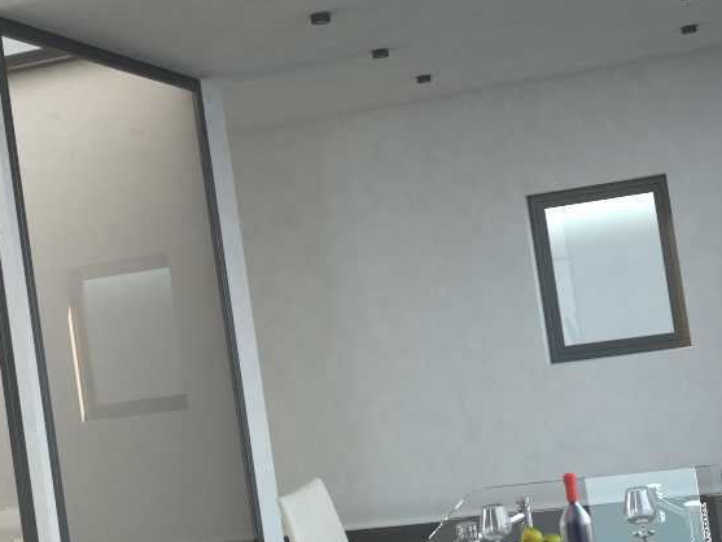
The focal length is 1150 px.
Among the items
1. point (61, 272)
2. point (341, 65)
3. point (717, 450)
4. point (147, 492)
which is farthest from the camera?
point (717, 450)

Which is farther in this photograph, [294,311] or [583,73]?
[294,311]

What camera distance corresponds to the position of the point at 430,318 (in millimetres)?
7433

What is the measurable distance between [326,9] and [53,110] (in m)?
1.14

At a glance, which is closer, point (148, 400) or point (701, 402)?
point (148, 400)

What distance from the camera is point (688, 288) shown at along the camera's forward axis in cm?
696

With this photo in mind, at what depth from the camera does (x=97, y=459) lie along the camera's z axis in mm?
4341

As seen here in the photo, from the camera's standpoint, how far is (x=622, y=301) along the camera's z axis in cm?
729

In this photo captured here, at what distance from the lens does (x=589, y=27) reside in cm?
573

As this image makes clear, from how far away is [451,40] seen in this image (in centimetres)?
560

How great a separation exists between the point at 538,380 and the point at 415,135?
1.76 metres

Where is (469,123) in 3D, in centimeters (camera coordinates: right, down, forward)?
(70, -94, 732)

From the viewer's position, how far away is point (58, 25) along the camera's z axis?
4.34 meters

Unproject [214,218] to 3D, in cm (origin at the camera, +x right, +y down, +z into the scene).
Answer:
(-71, -26, 566)

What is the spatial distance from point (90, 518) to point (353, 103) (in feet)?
11.7

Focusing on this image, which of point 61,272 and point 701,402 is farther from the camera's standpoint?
point 701,402

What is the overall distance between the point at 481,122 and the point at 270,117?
1.34 m

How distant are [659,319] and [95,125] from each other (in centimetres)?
402

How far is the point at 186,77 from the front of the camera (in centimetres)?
557

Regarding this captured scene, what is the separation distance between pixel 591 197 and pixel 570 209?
0.51ft

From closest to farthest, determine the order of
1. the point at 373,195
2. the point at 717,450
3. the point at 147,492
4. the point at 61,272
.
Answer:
the point at 61,272 < the point at 147,492 < the point at 717,450 < the point at 373,195

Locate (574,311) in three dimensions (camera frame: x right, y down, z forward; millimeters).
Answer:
(1383, 264, 7379)

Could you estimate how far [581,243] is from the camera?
24.1 ft
